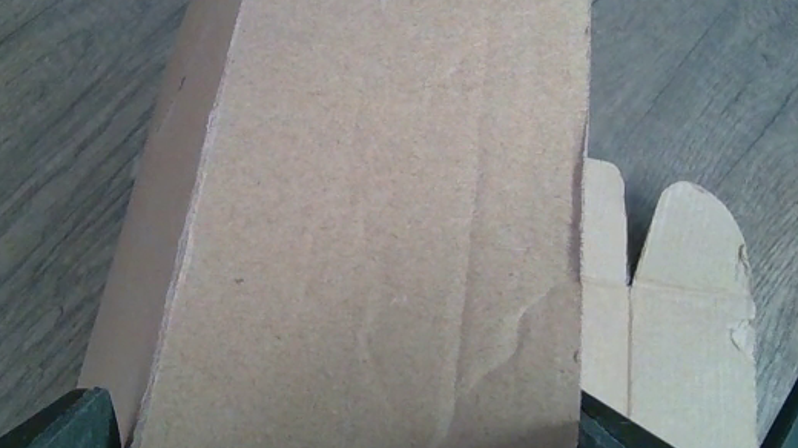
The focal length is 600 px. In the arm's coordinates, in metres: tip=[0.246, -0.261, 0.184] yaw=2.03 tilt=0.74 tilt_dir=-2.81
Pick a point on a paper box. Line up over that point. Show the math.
Paper box: at (336, 335)
Going straight down, the gripper lands at: (324, 422)
Gap right in the picture ≈ 0.000 m
Gap up in the picture ≈ 0.012 m
Picture right, in the arm's axes = (cos(yaw), sin(yaw)) = (cos(2.03), sin(2.03)) = (-0.443, 0.896)
Picture up, in the arm's axes = (-sin(yaw), cos(yaw)) = (-0.896, -0.443)
Move = gap right × picture right + gap up × picture up = 0.000 × (-0.443, 0.896) + 0.012 × (-0.896, -0.443) = (-0.011, -0.005) m
Goal = tip + move = (0.246, -0.261) + (-0.011, -0.005) = (0.235, -0.266) m
Distance to move = √((-0.011)² + (-0.005)²) = 0.012 m
Lined up to begin with (within 0.02 m)? 0.012 < 0.02, so yes
